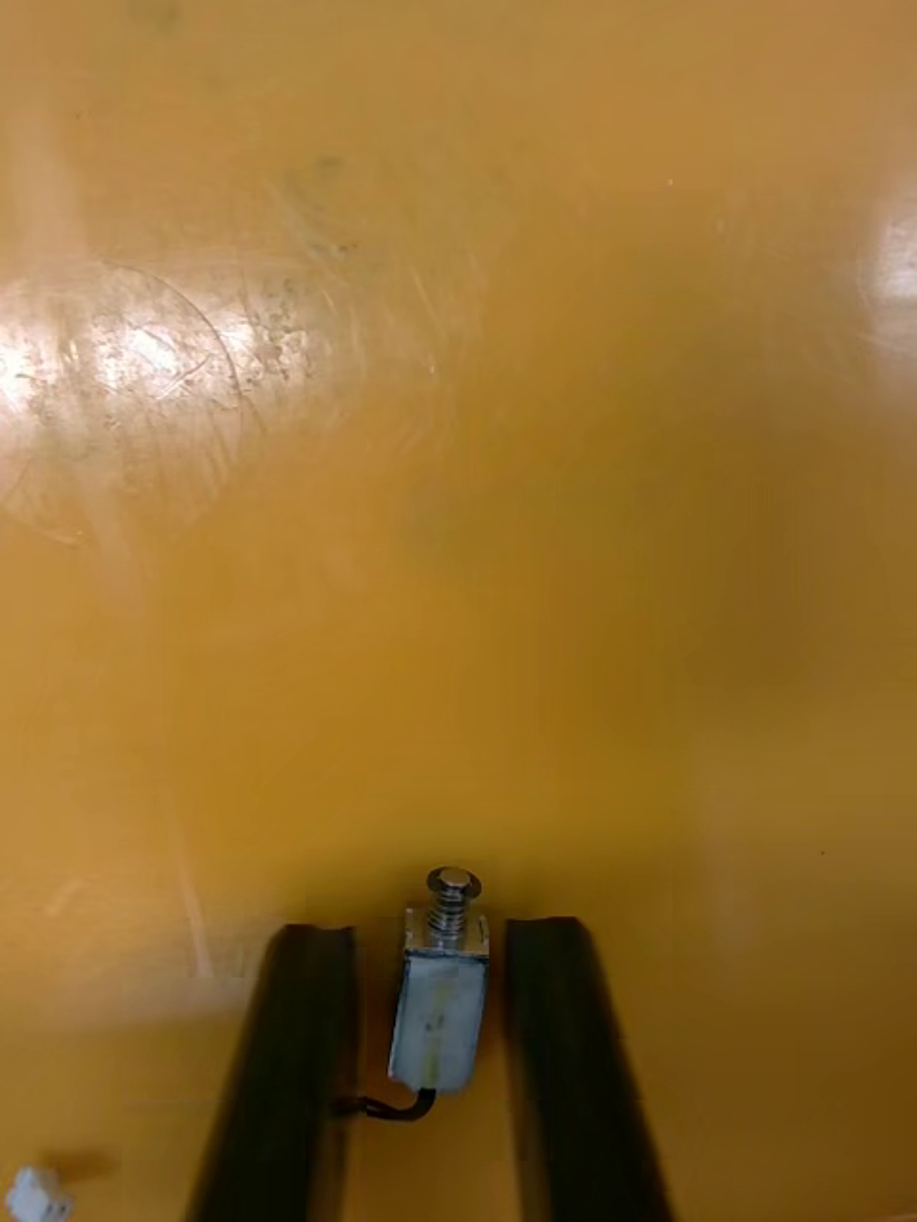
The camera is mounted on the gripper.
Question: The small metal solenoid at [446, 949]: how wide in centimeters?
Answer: roughly 1.0 cm

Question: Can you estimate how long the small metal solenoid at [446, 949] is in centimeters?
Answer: roughly 2.8 cm

